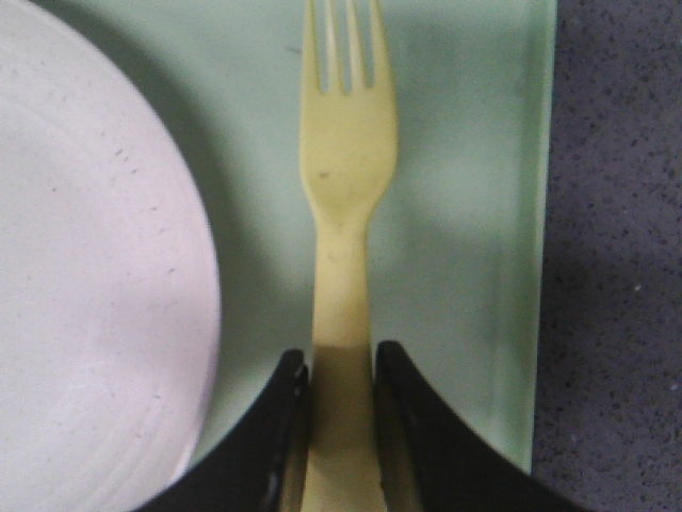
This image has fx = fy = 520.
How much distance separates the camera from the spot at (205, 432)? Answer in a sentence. In camera coordinates, the spot at (205, 432) has a depth of 0.172 meters.
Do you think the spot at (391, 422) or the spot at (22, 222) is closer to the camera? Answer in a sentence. Of the spot at (391, 422) and the spot at (22, 222), nearest the camera position is the spot at (391, 422).
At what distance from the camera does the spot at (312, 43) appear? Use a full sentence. The distance between the camera and the spot at (312, 43) comes out to 0.134 meters.
